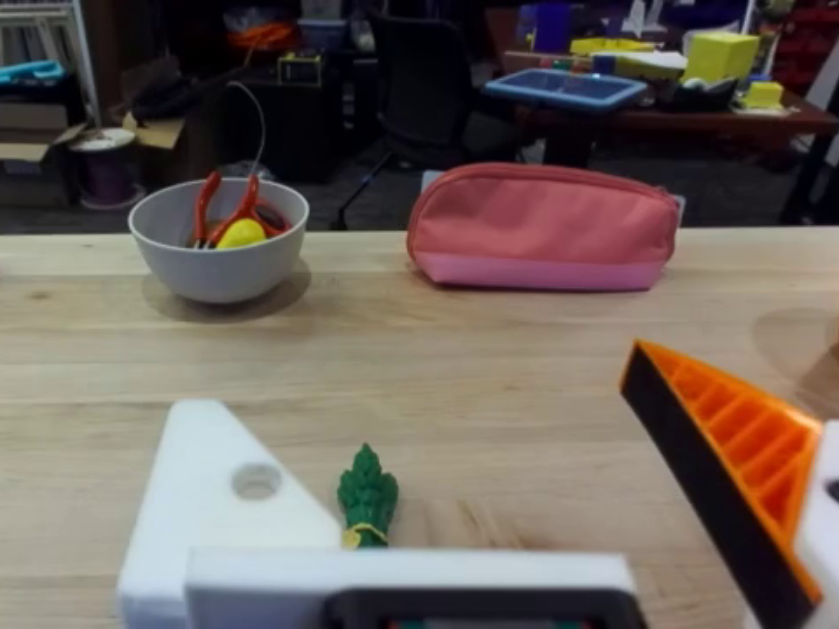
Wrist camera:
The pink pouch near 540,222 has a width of 0.108 m.
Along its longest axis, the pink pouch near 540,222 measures 0.234 m.
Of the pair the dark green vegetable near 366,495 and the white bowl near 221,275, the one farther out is the white bowl.
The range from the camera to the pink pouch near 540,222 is 0.560 m.
